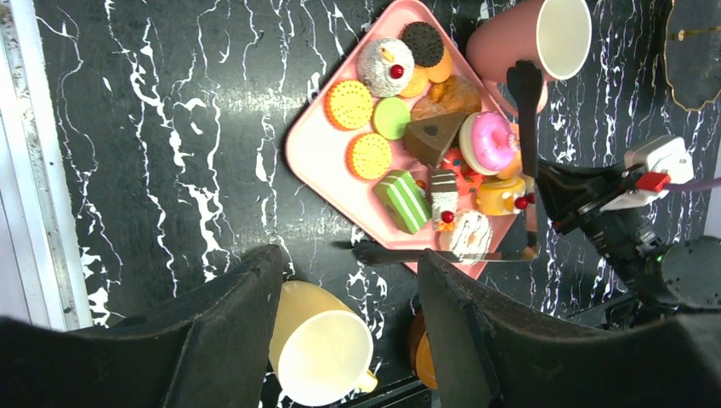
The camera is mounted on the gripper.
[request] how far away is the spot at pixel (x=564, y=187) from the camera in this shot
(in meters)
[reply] The spot at pixel (x=564, y=187) sits 0.403 metres from the camera.
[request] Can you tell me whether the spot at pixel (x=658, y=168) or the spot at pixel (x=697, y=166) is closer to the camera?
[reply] Between the spot at pixel (x=658, y=168) and the spot at pixel (x=697, y=166), the lens is nearest to the spot at pixel (x=658, y=168).
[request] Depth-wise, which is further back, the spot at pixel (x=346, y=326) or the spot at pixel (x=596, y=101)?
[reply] Depth comparison of the spot at pixel (x=346, y=326) and the spot at pixel (x=596, y=101): the farther is the spot at pixel (x=596, y=101).
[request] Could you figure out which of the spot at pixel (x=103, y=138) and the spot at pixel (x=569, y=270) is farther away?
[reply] Ranking the spot at pixel (x=103, y=138) and the spot at pixel (x=569, y=270) by depth, the farther comes out as the spot at pixel (x=569, y=270).
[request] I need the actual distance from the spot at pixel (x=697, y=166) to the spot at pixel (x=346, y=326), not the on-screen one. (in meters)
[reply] The straight-line distance between the spot at pixel (x=697, y=166) and the spot at pixel (x=346, y=326) is 0.847 metres.
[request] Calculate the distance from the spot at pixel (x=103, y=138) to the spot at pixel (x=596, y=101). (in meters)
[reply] The direct distance between the spot at pixel (x=103, y=138) and the spot at pixel (x=596, y=101) works out to 0.629 metres.
